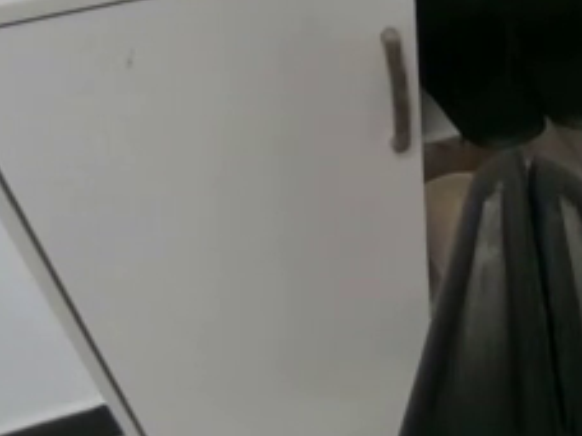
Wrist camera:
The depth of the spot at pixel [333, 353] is 67.8 centimeters.
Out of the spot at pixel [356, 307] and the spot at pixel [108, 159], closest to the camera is the spot at pixel [108, 159].
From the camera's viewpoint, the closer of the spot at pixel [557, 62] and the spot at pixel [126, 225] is the spot at pixel [126, 225].
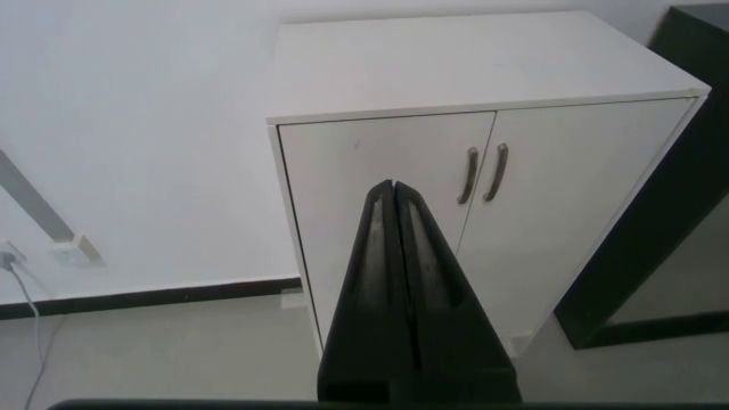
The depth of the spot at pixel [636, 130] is 46.9 centimeters.
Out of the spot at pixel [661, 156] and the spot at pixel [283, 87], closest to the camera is the spot at pixel [283, 87].
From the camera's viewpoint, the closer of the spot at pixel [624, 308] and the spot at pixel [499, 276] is the spot at pixel [499, 276].
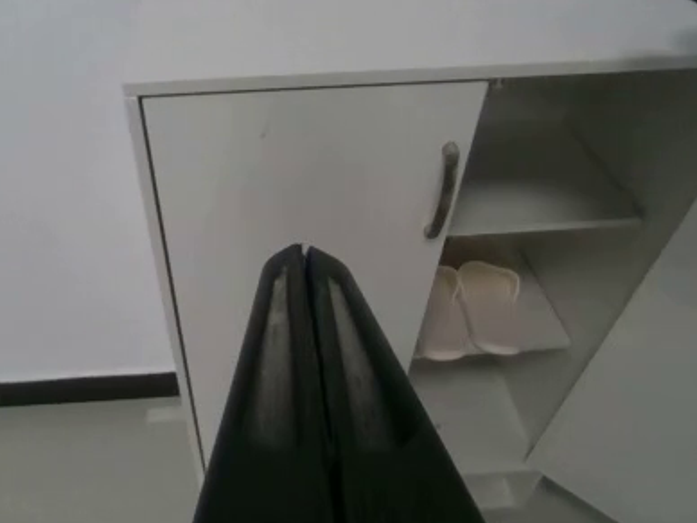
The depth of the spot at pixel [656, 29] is 49.6 centimeters.
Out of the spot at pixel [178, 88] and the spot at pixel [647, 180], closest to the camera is the spot at pixel [178, 88].
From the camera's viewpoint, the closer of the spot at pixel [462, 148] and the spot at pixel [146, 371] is the spot at pixel [462, 148].
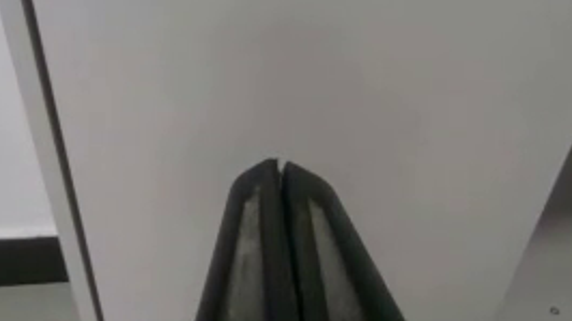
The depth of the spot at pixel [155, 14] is 26.9 centimeters.
